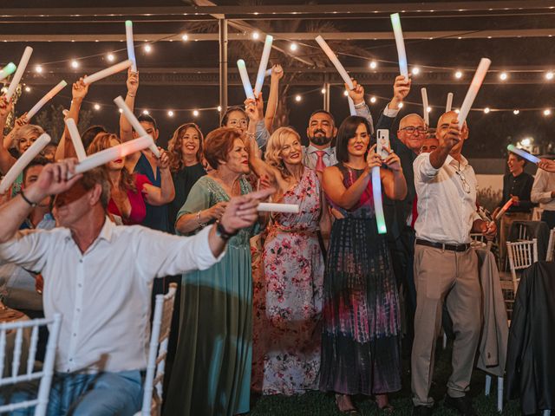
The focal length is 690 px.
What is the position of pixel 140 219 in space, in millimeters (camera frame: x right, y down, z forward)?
(-850, 73, 4281)

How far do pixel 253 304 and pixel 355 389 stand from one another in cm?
89

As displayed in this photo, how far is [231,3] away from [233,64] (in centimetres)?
129

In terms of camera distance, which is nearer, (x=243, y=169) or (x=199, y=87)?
(x=243, y=169)

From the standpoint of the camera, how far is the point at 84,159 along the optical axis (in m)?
2.21

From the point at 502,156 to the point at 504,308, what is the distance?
6.67m

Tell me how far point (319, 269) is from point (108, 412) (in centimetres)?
237

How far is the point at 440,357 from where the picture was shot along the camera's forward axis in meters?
5.50

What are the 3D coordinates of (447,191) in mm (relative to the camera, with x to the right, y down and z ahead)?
(997, -94, 4023)

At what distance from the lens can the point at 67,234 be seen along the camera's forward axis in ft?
8.27

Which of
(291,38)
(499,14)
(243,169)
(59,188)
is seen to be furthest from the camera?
(291,38)

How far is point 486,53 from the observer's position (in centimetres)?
789

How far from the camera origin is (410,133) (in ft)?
17.4

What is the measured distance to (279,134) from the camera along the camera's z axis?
442 cm

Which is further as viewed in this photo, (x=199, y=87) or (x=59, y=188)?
(x=199, y=87)

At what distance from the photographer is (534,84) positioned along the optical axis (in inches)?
323

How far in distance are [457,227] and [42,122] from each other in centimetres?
623

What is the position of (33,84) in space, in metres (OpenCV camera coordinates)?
(-2.56, -1.29, 7.20)

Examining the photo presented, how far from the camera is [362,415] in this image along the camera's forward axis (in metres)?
4.07

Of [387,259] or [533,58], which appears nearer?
[387,259]

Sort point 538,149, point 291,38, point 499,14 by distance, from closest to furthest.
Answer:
1. point 499,14
2. point 291,38
3. point 538,149

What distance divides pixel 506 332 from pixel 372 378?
0.88 m

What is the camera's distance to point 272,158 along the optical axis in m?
4.47
